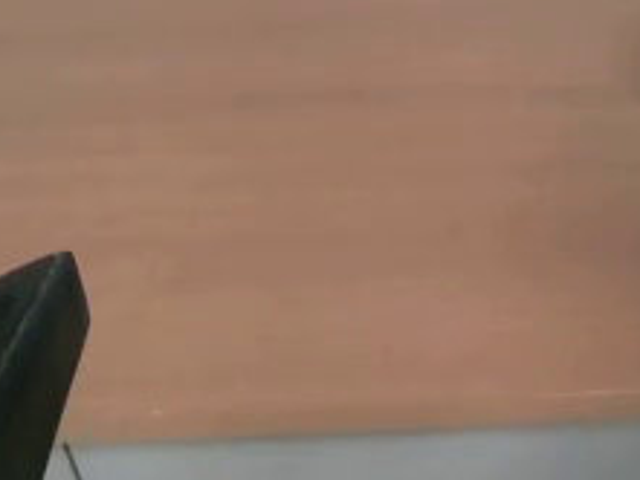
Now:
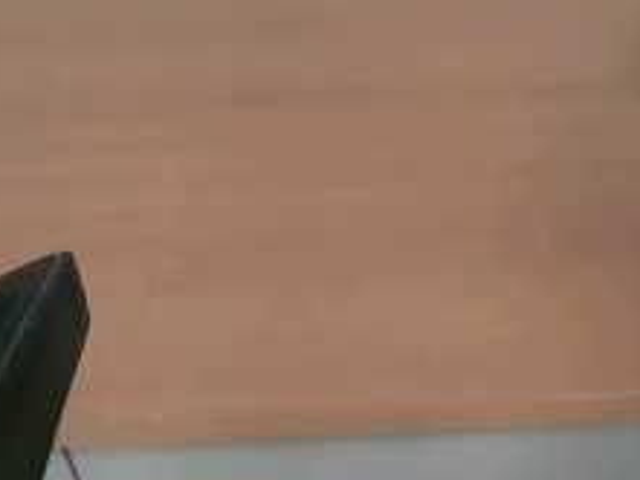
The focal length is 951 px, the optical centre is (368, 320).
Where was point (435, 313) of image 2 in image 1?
[435, 312]
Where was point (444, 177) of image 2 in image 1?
[443, 178]
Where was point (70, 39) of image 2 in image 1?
[72, 40]
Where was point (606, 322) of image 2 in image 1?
[604, 321]
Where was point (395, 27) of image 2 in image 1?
[395, 29]
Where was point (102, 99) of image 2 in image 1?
[104, 100]
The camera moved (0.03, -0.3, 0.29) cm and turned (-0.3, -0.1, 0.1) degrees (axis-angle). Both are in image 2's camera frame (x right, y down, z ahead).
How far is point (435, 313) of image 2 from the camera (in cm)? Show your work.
Same point in image 1: (435, 312)
Lens distortion: small
With the camera's turn undone = (435, 312) rotated by (0.3, 0.1, -0.1) degrees = (437, 307)
Disparity in y = 307 - 313 = -6 px, too small to triangulate
Depth ≈ 44.2 cm
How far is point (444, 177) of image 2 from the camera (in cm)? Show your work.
Same point in image 1: (443, 178)
Lens distortion: small
With the camera's turn undone = (443, 178) rotated by (0.3, 0.1, -0.1) degrees = (444, 173)
Disparity in y = 173 - 177 = -4 px, too small to triangulate
Depth ≈ 52.2 cm
